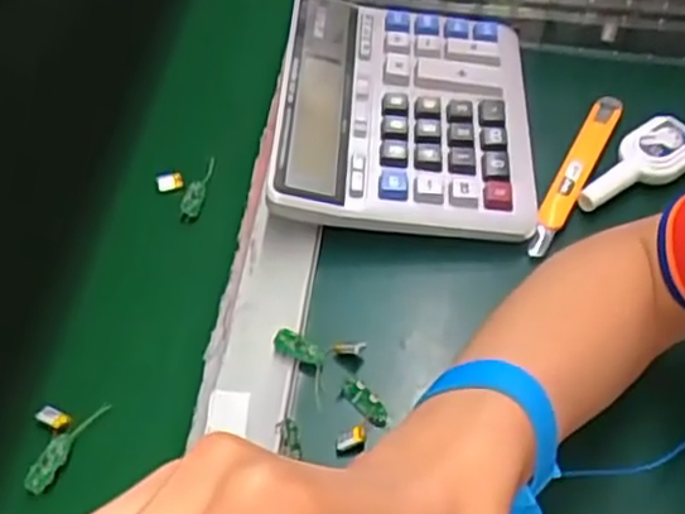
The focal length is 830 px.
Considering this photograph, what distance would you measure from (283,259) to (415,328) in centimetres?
8.5

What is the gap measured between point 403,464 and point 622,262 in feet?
0.57

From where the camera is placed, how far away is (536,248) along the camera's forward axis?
1.552 ft

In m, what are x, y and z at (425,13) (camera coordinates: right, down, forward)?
(0.058, -0.169, 0.570)

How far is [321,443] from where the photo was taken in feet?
1.35

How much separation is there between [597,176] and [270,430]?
24.2cm

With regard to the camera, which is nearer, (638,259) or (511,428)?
(511,428)

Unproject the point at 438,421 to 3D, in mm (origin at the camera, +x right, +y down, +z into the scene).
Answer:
(31, 53, 267)

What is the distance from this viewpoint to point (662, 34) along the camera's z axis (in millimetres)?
557

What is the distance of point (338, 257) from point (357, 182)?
0.04m

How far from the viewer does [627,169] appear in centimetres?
48.9

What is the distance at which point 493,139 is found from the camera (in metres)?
0.50

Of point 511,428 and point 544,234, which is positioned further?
point 544,234

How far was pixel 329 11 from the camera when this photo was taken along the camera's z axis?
561mm

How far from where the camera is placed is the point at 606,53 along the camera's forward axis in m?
0.58

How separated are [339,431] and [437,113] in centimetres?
20.4

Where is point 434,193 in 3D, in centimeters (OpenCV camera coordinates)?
(5.2, -3.6, 46.9)

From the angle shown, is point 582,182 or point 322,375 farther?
point 582,182

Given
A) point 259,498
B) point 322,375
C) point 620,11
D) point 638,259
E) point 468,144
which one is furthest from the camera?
point 620,11

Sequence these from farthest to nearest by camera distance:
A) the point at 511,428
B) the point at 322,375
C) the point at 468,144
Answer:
the point at 468,144
the point at 322,375
the point at 511,428

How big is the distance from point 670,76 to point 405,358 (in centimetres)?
30.3

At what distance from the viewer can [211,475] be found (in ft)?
0.61

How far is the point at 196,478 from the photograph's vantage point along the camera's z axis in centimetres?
18.7
